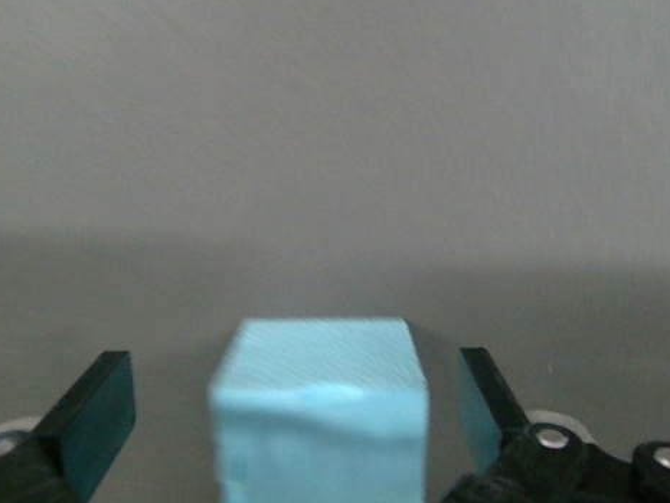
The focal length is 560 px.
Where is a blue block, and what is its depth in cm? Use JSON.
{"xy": [322, 414], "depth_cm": 14.6}
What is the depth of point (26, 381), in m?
0.198
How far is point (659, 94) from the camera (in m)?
0.184
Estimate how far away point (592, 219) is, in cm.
18.8
